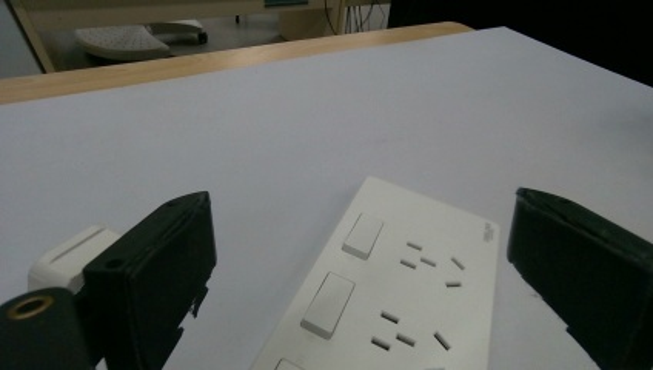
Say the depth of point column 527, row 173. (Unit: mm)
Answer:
275 mm
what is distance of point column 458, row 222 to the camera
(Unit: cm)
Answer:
19.2 cm
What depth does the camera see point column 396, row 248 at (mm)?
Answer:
173 mm
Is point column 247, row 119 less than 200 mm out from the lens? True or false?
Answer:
false
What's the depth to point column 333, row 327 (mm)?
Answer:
137 mm
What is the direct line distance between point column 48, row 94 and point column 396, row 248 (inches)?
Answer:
14.0 in
